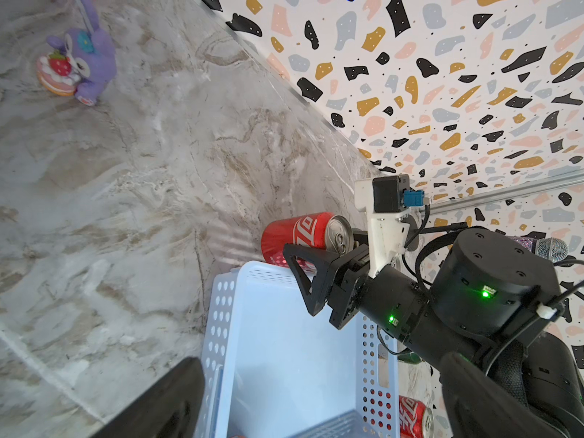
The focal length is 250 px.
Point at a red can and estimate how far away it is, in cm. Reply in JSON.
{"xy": [414, 412], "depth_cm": 43.0}
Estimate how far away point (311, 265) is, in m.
0.269
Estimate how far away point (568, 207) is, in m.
0.687
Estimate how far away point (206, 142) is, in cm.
31.7
